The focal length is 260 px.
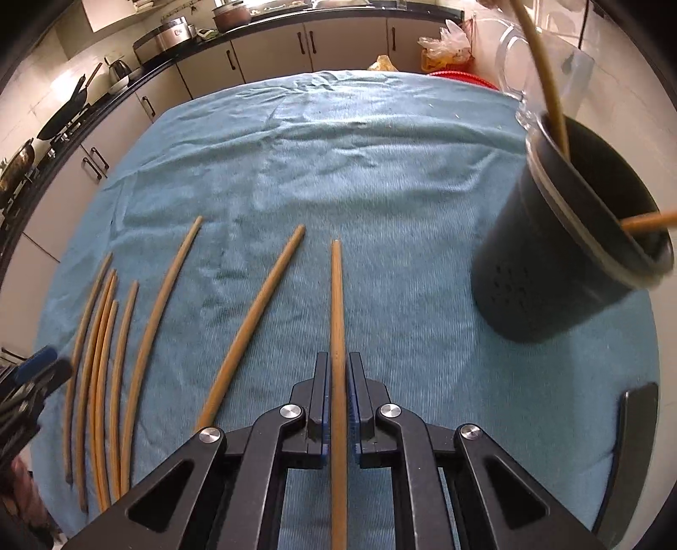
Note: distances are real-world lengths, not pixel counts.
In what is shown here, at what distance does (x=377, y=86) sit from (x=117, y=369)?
0.405 meters

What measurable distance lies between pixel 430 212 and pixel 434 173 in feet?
0.138

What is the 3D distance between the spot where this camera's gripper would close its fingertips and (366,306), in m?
0.035

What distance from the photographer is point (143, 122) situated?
756 millimetres

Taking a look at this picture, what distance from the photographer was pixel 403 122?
0.207m

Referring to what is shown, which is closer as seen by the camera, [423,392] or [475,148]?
[423,392]

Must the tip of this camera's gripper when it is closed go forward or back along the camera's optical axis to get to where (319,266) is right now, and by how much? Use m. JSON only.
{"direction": "forward", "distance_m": 0.023}

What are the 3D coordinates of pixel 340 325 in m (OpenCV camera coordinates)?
(0.004, 0.017, 0.133)

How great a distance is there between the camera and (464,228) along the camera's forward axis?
0.154 m

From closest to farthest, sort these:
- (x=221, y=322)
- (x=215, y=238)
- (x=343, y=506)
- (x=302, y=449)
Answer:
(x=302, y=449) < (x=343, y=506) < (x=221, y=322) < (x=215, y=238)

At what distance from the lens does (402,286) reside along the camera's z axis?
0.468 feet

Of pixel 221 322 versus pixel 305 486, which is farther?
pixel 221 322

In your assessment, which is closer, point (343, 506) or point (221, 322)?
point (343, 506)

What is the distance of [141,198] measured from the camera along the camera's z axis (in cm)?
21.2

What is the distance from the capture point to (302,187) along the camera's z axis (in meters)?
0.181

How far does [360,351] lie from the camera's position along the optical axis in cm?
13.0

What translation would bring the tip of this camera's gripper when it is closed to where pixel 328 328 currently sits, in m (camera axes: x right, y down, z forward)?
(-0.003, -0.018, 0.008)

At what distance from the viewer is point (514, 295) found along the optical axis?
0.324 feet

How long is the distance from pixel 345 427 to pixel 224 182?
0.206 metres

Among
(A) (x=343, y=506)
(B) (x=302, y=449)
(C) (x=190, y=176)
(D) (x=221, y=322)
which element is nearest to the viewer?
(B) (x=302, y=449)

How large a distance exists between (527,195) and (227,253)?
170 mm

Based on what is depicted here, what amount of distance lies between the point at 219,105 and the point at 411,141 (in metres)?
0.297

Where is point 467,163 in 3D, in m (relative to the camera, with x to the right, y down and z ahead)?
(0.113, -0.109, 0.178)

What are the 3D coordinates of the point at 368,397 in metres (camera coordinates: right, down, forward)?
(0.012, 0.036, 0.083)

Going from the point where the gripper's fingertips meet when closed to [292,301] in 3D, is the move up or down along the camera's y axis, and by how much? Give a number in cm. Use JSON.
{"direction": "up", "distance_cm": 3.1}

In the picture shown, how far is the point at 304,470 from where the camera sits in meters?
0.107

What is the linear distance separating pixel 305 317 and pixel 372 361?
0.043m
